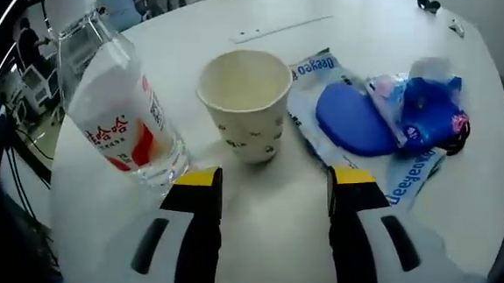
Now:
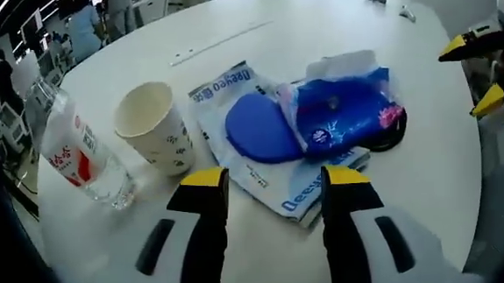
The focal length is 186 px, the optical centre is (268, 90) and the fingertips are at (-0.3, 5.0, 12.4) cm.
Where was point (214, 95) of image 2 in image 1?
[298, 79]
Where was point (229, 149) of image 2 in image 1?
[323, 138]
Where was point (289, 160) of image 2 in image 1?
[382, 154]
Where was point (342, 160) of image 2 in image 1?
[426, 159]
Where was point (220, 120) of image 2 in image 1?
[309, 106]
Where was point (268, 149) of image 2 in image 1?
[364, 141]
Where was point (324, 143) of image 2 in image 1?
[416, 140]
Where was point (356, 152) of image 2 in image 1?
[436, 152]
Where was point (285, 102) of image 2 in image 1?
[379, 96]
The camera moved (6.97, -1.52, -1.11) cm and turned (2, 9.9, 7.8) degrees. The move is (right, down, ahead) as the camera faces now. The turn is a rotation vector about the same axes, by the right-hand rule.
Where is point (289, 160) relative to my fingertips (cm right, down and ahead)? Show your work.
In image 1: (382, 154)
Lens distortion: too large to triangulate
Depth ~ 17.2 cm
Right of the camera ~ 2.1 cm
Down from the camera ~ 6.8 cm
From the fingertips = (right, down, depth) - fingertips = (2.1, 6.8, 17.2) - (-0.3, 5.0, 12.4) = (2.4, 1.8, 4.8) cm
Between the fingers? no
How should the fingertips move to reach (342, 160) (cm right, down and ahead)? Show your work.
In image 1: (426, 159)
Lens distortion: too large to triangulate
Depth ~ 15.5 cm
Right of the camera ~ 6.9 cm
Down from the camera ~ 6.5 cm
From the fingertips = (right, down, depth) - fingertips = (6.9, 6.5, 15.5) - (-0.3, 5.0, 12.4) = (7.2, 1.5, 3.1) cm
Between the fingers? no
